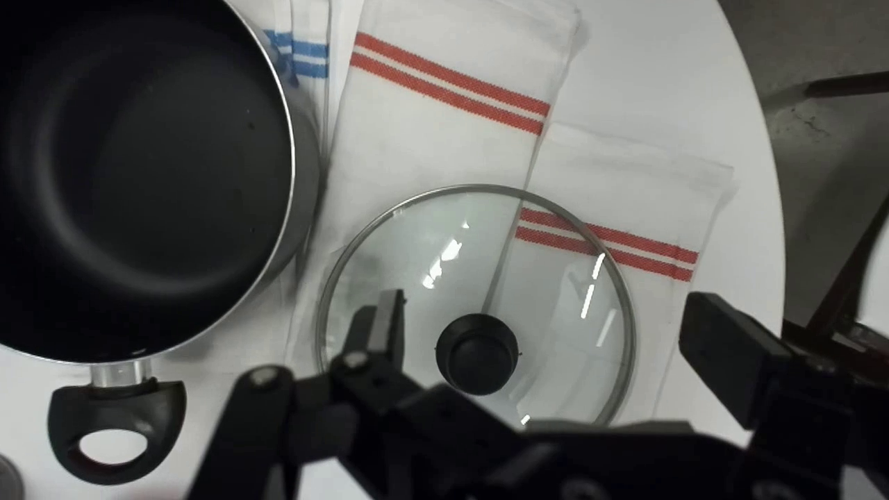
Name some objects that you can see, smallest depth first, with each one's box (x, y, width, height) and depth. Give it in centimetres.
1. white striped towel: [230, 0, 100, 151], 37.1 cm
2. white striped towel: [290, 0, 289, 375], 37.8 cm
3. black cooking pot: [0, 0, 319, 484], 38.6 cm
4. white striped towel: [504, 124, 228, 299], 39.1 cm
5. glass pot lid: [315, 185, 320, 243], 40.1 cm

